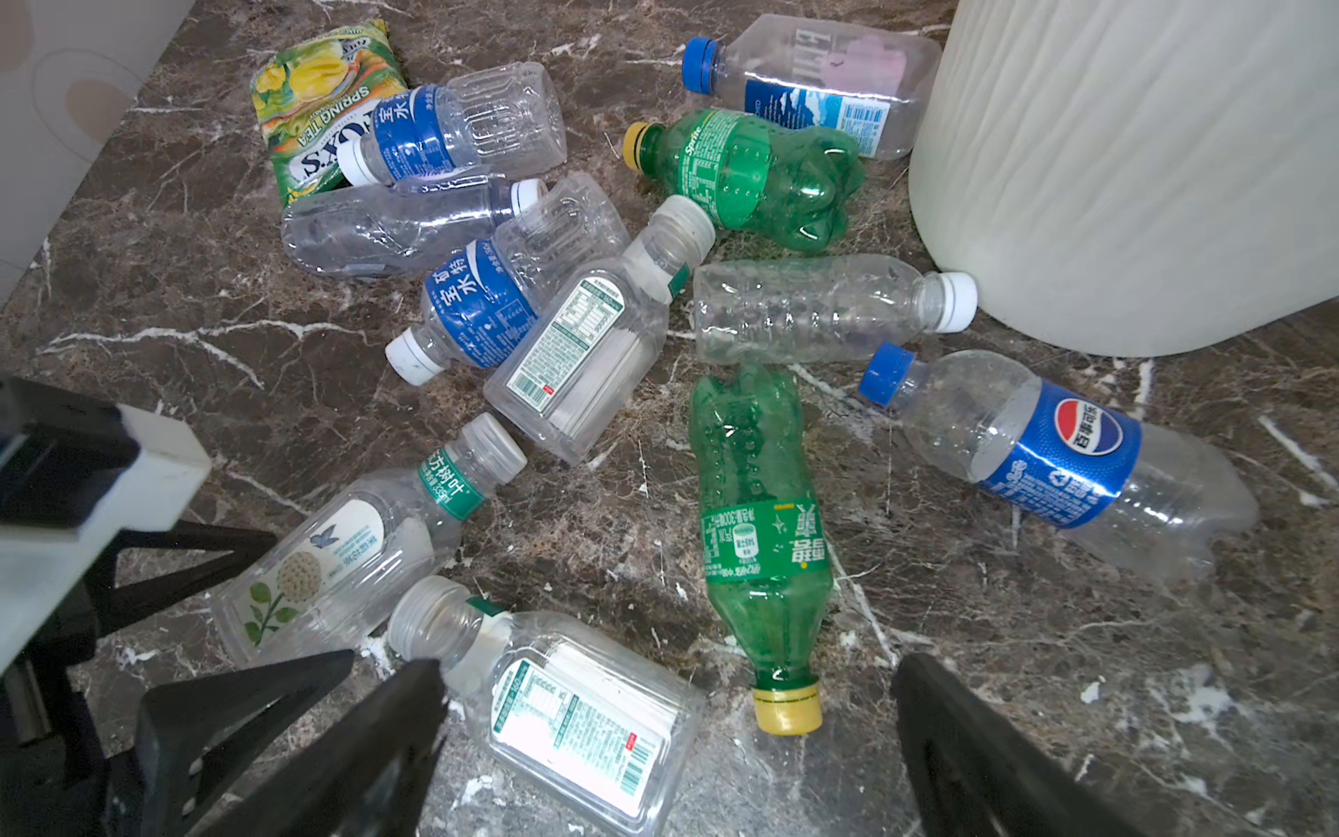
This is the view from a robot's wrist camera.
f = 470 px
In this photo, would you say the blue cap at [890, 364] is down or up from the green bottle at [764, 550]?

Up

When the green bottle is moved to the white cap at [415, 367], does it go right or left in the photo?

Left

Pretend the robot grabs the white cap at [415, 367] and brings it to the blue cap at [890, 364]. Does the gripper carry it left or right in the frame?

Right

